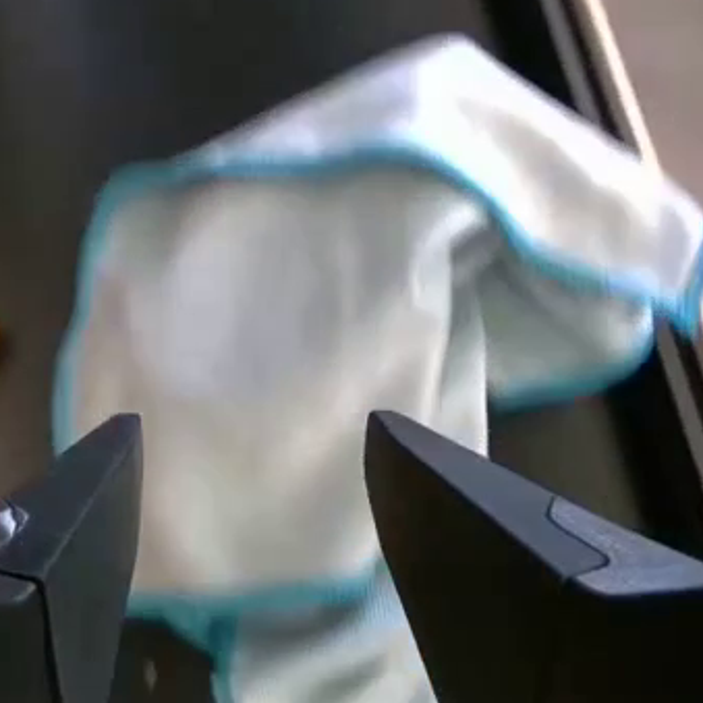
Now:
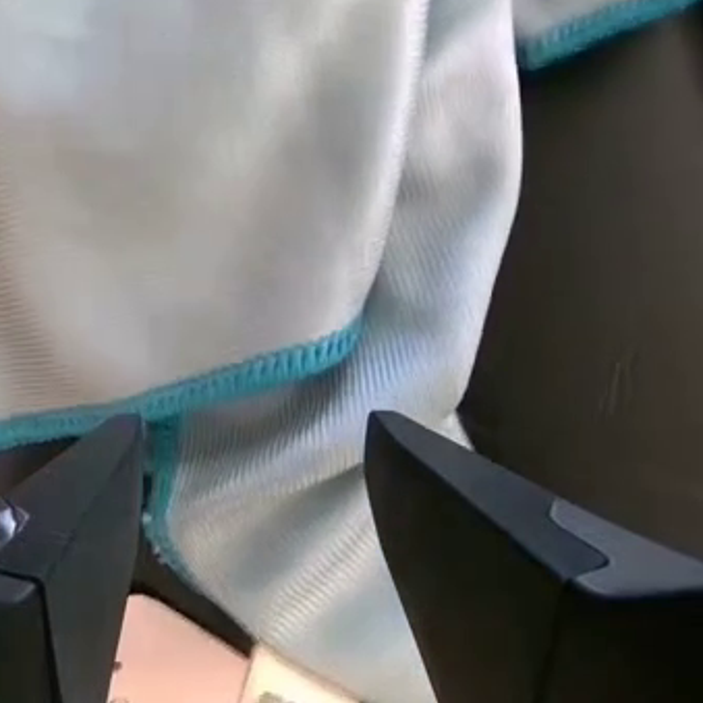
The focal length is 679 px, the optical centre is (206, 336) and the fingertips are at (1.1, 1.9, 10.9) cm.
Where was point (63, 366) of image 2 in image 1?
[167, 561]
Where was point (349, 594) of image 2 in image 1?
out of view
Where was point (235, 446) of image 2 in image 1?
[284, 644]
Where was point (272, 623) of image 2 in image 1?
out of view
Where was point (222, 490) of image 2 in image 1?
[273, 676]
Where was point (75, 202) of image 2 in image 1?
[202, 453]
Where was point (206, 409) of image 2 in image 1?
[264, 613]
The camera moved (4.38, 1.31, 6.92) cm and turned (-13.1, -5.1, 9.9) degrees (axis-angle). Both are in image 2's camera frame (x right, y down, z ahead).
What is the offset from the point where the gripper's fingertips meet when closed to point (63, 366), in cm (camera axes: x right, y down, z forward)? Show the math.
Same point in image 1: (167, 561)
Lens distortion: small
Without the rotation = (167, 561) rotated by (13.1, 5.1, -9.9) degrees = (252, 397)
Disparity in x = 252 - 63 = 189 px
Pixels from centre = 252 - 206 = 46 px
Depth = (focal length * move right - pixels from centre * move ahead) / disparity = (679 * 4.38 - 46 * 6.92) / 189 = (2974.02 - 318.32) / 189 = 2655.7 / 189 = 14.1 cm
Right of the camera = (x - centre x) * depth / focal length = (63 - 206) * 14.1 / 679 = -3.0 cm
Down from the camera = (y - centre y) * depth / focal length = (366 - 336) * 14.1 / 679 = 0.6 cm
From the fingertips = (right, down, depth) - fingertips = (-3.0, 0.6, 14.1) - (1.1, 1.9, 10.9) = (-4.1, -1.3, 3.2) cm
Is that point where the fingertips would close? no
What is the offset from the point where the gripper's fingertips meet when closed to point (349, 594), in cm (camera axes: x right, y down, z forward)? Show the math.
Same point in image 1: out of view, so can't triangulate
Depth by eye ~ 12.8 cm
Right of the camera = (x - centre x) * depth / focal length = (349 - 206) * 12.8 / 679 = 2.7 cm
Down from the camera = (y - centre y) * depth / focal length = (594 - 336) * 12.8 / 679 = 4.9 cm
From the fingertips = (right, down, depth) - fingertips = (2.7, 4.9, 12.8) - (1.1, 1.9, 10.9) = (1.6, 3.0, 1.9) cm
Is that point where the fingertips would close? no
